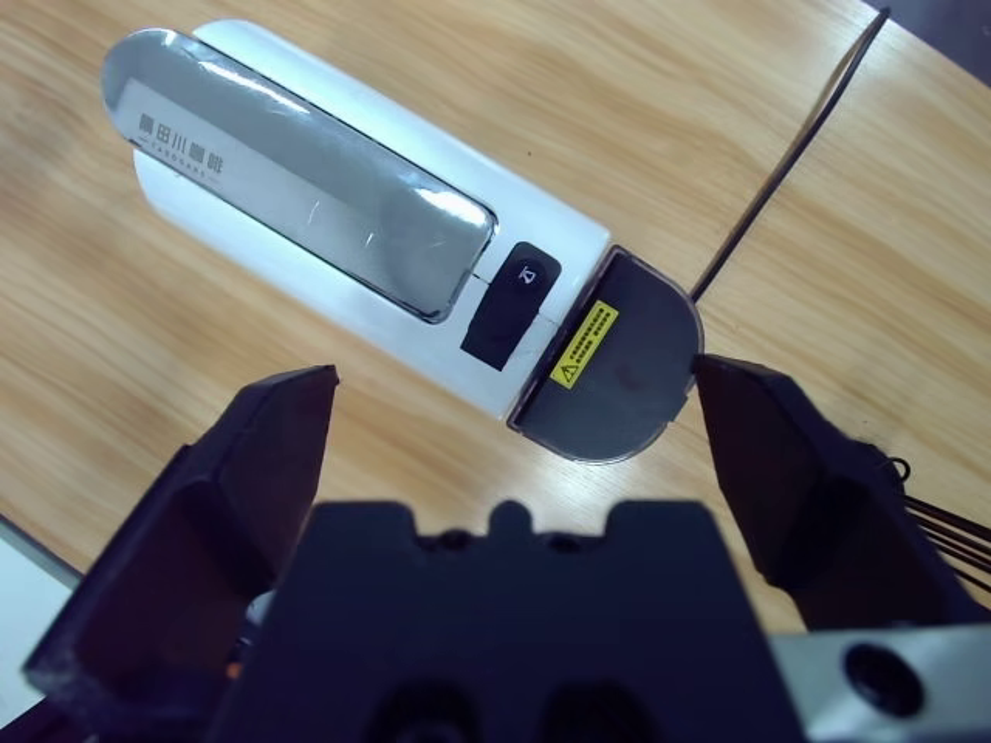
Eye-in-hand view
Does the width of the small black button at pixel x=528, y=274 exceed 1 cm?
Answer: Yes.
how big is the small black button at pixel x=528, y=274 lengthwise
(Unit: centimetres) Just the number.
Answer: 4.7
